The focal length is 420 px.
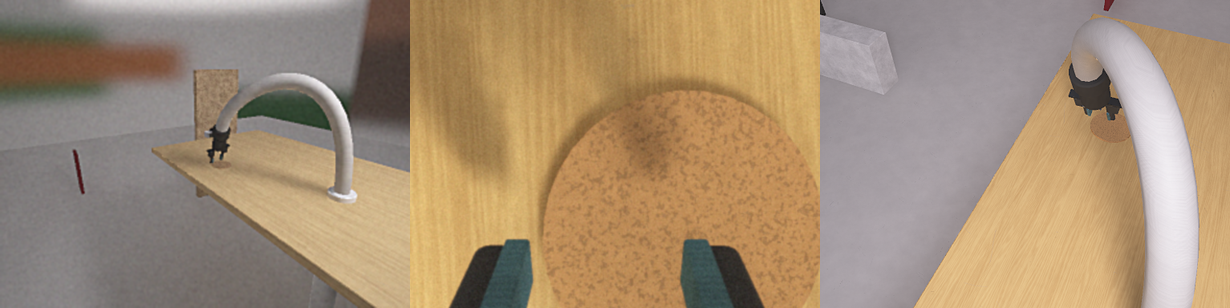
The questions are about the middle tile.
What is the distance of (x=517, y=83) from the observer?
0.423 feet

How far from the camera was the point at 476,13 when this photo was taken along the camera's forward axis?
5.02 inches

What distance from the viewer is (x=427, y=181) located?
0.411ft

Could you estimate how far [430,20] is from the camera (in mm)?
126

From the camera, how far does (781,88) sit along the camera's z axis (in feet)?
0.461

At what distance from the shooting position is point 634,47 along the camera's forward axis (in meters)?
0.134

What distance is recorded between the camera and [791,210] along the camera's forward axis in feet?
0.448

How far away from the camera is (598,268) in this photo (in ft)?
0.420

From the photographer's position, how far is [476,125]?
12.7cm
